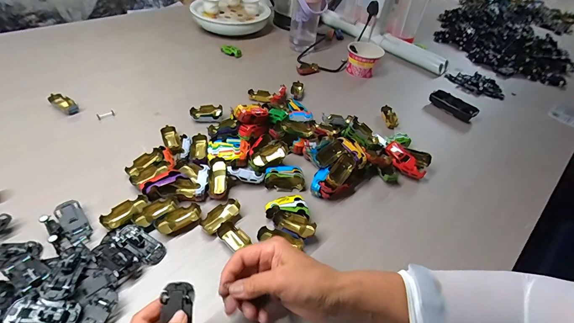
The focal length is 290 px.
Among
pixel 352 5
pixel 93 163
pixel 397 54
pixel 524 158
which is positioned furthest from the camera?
pixel 352 5

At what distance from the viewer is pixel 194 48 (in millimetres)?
858

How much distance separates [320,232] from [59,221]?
36.5cm

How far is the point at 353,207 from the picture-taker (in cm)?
49.0

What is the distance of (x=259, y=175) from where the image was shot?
0.490 m

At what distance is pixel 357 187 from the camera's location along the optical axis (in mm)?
514

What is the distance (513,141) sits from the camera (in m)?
0.683

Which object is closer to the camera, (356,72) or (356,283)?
(356,283)

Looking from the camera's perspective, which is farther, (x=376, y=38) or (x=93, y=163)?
(x=376, y=38)

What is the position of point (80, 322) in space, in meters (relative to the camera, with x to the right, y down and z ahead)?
(-0.224, 0.174, 0.317)

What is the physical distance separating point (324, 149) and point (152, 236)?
1.008 ft

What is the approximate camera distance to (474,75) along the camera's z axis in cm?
74.1

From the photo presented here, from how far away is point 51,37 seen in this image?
2.577ft

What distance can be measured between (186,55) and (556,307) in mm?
908

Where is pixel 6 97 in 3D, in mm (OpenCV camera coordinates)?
(-574, -131, 598)

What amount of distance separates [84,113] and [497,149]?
35.68 inches

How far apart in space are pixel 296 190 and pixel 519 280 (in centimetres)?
31.0

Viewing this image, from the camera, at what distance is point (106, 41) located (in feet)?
2.678

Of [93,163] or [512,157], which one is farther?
[512,157]

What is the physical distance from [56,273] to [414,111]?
2.343 ft

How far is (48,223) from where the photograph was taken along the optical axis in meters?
0.384

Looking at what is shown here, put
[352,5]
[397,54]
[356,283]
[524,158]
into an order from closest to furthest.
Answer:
1. [356,283]
2. [524,158]
3. [397,54]
4. [352,5]

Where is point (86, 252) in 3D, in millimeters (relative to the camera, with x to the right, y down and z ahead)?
(-249, 114, 364)
